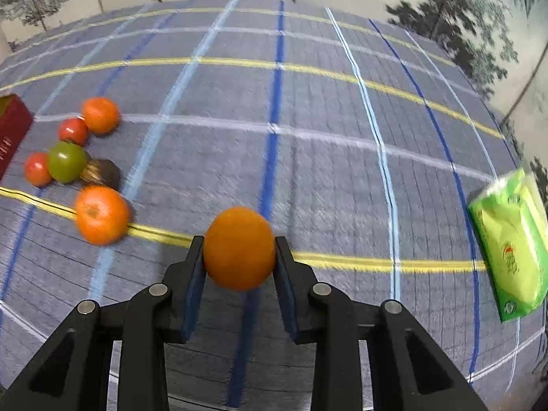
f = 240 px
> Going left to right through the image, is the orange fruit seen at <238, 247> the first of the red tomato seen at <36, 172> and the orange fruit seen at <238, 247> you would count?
no
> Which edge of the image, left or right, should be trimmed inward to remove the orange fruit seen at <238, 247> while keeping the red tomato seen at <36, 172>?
right
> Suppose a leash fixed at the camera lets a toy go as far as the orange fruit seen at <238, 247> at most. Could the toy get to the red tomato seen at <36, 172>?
no
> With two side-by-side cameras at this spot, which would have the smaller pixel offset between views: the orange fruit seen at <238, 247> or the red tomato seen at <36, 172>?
the red tomato
